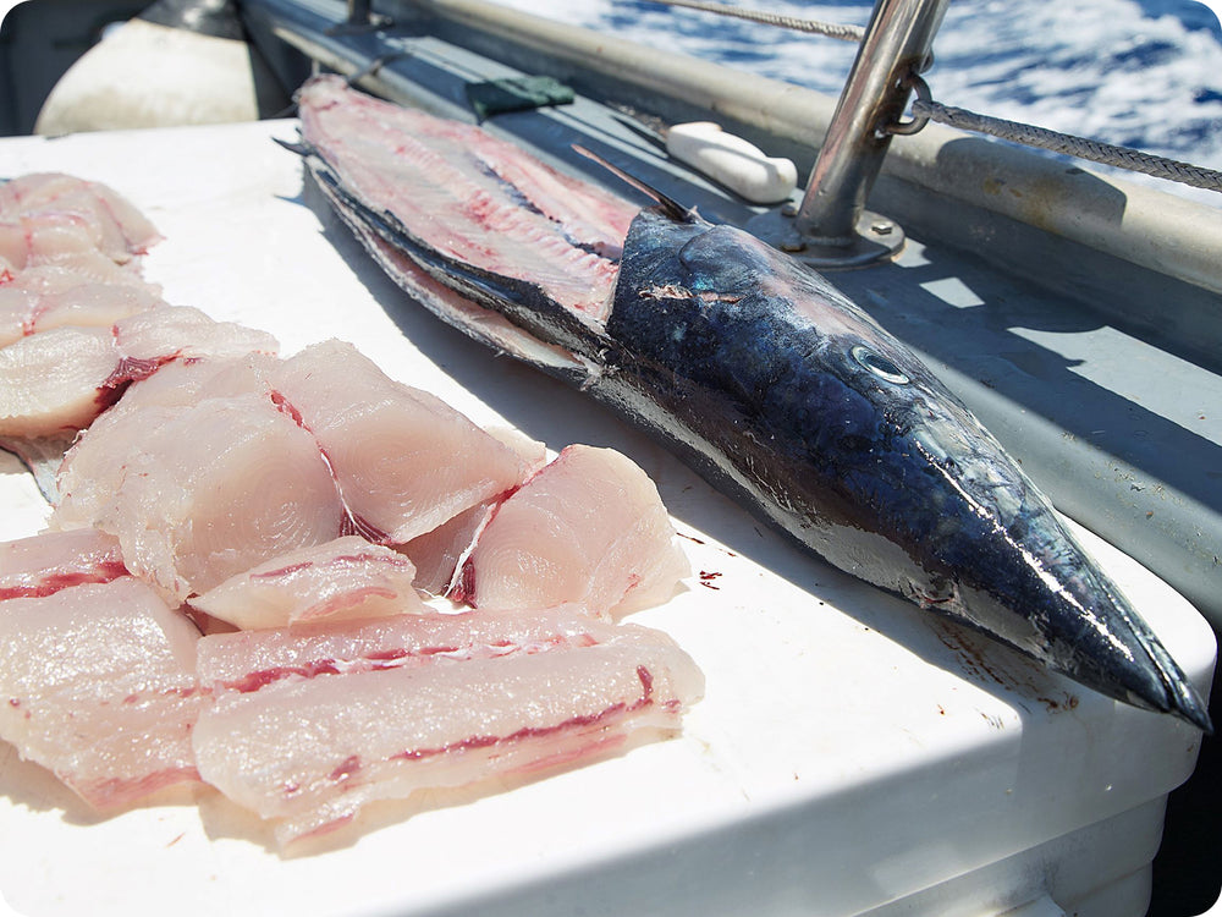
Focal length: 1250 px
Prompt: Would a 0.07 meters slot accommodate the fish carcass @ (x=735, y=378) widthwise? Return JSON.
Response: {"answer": false}

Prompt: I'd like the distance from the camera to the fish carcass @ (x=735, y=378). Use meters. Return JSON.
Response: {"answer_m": 0.902}

